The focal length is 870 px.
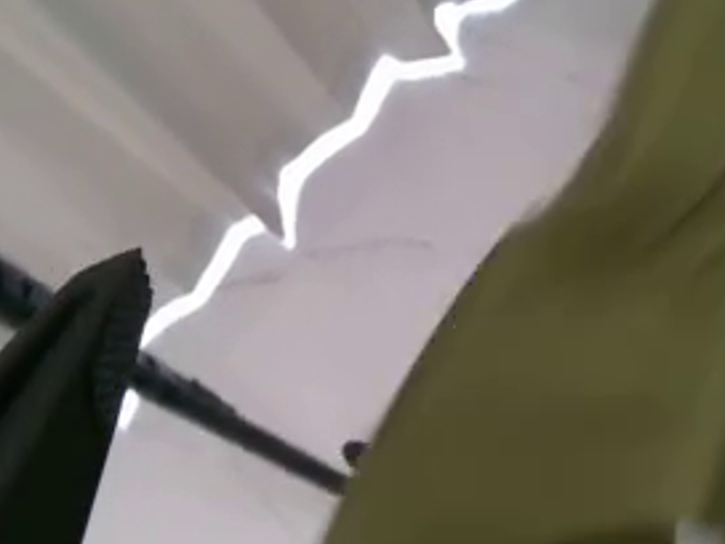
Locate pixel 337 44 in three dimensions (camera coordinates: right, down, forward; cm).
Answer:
(-4.0, -37.5, 145.1)

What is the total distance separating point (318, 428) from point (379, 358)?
0.136 m

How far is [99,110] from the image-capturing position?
4.130 ft

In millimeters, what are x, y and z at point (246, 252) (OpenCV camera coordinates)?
(-197, -33, 1512)

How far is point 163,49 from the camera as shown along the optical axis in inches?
50.34

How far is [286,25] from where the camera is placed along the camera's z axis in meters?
1.375

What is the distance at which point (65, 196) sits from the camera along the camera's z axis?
1.302 m

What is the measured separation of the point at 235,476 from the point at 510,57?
0.808 metres

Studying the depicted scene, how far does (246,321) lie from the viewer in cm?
144.6

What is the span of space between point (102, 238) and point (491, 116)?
64.6cm

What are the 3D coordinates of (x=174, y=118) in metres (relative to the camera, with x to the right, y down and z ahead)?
(-0.281, -0.230, 1.332)

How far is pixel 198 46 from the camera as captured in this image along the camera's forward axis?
131.0 centimetres

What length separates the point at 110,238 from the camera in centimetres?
138.4

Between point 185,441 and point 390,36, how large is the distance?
0.752 m

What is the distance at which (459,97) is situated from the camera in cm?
145.8

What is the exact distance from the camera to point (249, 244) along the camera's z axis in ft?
4.954

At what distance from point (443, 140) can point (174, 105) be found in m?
0.429
